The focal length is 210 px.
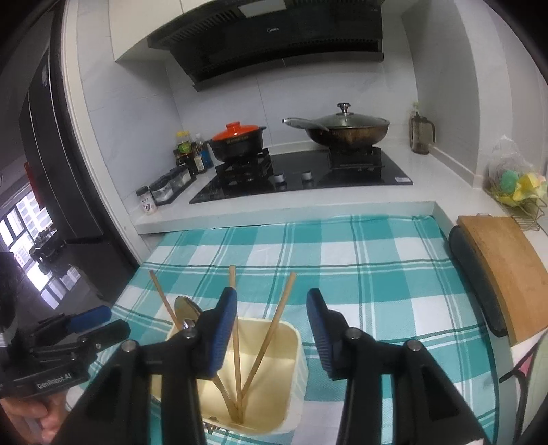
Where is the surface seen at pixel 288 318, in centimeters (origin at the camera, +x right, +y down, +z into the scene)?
(3.2, 14.4, 34.8)

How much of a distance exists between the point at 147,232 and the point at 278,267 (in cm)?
56.9

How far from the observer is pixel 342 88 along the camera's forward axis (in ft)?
2.480

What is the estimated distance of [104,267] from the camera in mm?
916

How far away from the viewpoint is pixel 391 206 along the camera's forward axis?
0.477m

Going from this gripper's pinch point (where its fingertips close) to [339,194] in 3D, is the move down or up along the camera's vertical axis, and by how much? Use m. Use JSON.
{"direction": "up", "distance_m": 0.151}

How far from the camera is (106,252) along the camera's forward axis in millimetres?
806

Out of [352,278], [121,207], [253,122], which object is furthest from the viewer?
[253,122]

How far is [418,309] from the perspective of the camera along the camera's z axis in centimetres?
28.6

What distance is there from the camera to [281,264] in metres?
0.460

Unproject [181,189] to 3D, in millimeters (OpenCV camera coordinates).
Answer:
(-396, -210, 868)

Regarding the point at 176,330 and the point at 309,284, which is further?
the point at 309,284

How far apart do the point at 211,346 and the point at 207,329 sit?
0.036 ft

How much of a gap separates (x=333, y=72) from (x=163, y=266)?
1043 millimetres

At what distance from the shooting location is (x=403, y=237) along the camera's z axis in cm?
43.3

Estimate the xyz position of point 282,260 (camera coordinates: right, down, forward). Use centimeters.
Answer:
(2.8, 5.3, 47.1)

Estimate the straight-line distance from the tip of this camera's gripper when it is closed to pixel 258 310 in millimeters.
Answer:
268

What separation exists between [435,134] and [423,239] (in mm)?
606

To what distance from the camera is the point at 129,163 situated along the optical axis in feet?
2.232

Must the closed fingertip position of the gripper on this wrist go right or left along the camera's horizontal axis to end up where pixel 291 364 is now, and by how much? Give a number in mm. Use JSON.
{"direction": "right", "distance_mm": 31}

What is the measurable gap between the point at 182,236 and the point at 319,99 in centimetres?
84.3

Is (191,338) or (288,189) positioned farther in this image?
(288,189)

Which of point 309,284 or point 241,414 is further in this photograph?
point 309,284

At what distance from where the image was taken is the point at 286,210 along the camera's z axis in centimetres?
55.2

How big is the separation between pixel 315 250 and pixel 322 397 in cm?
31.6

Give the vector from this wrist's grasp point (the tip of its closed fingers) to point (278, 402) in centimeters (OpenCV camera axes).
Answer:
(1.1, 19.8, 10.1)

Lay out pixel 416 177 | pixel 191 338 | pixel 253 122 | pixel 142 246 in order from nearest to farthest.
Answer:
pixel 191 338 → pixel 416 177 → pixel 142 246 → pixel 253 122
